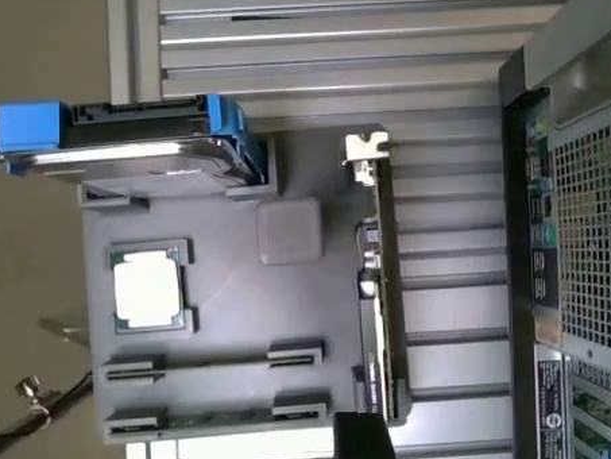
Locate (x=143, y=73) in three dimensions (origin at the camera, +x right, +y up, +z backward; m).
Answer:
(-0.117, 0.113, -0.386)

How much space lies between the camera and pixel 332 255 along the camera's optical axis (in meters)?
0.37

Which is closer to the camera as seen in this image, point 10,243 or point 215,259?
point 215,259

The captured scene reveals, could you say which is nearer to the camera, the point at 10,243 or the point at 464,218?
the point at 464,218

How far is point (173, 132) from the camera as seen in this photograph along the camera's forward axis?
8.84 inches

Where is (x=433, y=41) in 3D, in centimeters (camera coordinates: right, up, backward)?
(9.3, 13.6, -38.1)

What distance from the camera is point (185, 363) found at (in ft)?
1.20

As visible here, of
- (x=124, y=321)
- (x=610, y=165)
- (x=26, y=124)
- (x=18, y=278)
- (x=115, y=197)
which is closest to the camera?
(x=26, y=124)

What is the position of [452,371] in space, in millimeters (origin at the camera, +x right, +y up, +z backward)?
(104, -101, -372)

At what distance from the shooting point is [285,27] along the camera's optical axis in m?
0.39

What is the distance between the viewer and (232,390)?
0.36 m

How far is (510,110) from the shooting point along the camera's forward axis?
36.0 cm

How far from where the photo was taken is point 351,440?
12.8 centimetres

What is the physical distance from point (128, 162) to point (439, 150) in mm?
225

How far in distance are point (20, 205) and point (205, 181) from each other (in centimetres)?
111.7

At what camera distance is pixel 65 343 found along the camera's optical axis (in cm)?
121.9

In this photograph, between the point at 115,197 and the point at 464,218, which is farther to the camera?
the point at 464,218

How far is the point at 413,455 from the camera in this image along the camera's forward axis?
370mm

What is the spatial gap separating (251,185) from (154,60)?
0.13 meters

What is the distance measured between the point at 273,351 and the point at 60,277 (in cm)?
103.5

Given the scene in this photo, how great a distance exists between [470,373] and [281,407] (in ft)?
0.44

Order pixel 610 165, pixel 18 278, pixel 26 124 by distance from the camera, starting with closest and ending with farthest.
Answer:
pixel 26 124
pixel 610 165
pixel 18 278

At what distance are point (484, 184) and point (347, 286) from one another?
123 millimetres
